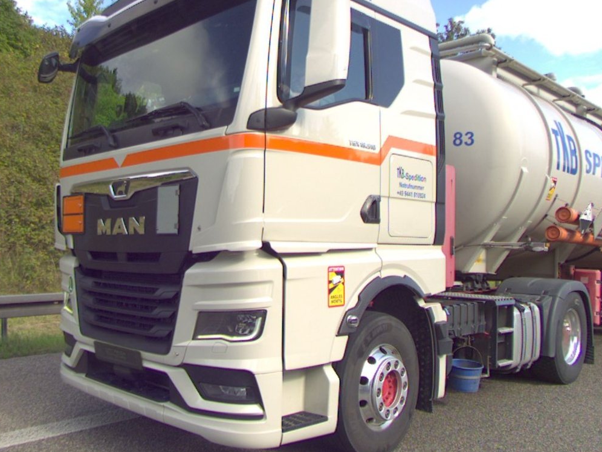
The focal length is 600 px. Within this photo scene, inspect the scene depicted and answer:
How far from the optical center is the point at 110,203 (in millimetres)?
4425

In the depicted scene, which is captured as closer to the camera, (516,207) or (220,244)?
(220,244)

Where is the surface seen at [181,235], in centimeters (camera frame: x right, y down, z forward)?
(-75, 6, 368)

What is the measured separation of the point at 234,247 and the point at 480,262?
444 centimetres

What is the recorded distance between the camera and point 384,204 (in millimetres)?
4224

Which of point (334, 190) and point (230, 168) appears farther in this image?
point (334, 190)

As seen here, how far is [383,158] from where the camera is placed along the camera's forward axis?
4293 mm

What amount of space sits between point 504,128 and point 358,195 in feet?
9.82

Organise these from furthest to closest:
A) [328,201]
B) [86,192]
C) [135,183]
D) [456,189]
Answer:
[456,189] > [86,192] > [135,183] > [328,201]

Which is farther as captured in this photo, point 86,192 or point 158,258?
point 86,192

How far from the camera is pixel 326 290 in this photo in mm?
3786

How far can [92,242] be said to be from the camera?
4.49m

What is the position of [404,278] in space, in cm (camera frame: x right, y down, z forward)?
(70, 35, 438)

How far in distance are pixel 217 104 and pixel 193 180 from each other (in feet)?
1.53

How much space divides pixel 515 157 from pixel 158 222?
3989mm

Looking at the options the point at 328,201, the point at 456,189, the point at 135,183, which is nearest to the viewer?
the point at 328,201

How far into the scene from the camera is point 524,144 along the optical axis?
6.52 meters

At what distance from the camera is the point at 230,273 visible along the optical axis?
3.50m

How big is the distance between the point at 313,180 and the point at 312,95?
0.48 m

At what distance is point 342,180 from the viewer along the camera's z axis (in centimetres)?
395

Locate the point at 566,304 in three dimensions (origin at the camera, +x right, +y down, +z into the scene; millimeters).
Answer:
(2704, 786, 6807)

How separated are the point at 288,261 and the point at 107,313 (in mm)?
1614

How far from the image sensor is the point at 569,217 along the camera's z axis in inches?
283
